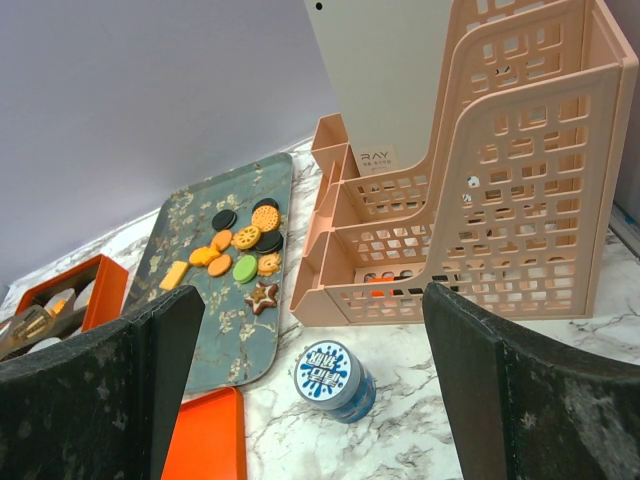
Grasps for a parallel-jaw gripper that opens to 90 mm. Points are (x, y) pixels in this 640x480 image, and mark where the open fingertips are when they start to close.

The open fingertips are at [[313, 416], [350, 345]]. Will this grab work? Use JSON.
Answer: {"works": true}

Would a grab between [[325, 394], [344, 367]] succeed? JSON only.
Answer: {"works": false, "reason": "too_narrow"}

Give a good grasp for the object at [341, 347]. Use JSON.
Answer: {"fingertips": [[307, 415], [360, 348]]}

